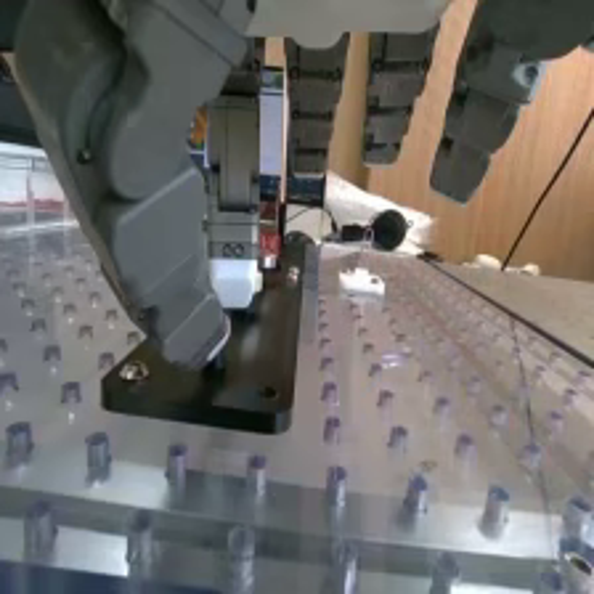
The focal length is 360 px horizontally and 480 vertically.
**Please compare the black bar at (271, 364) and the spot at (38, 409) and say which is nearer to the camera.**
That would be the spot at (38, 409).

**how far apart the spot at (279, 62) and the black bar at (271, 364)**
It's about 303.2 cm.

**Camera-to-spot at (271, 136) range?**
118.4 cm or so.

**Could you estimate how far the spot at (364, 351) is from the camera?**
The spot at (364, 351) sits about 20.3 cm away.

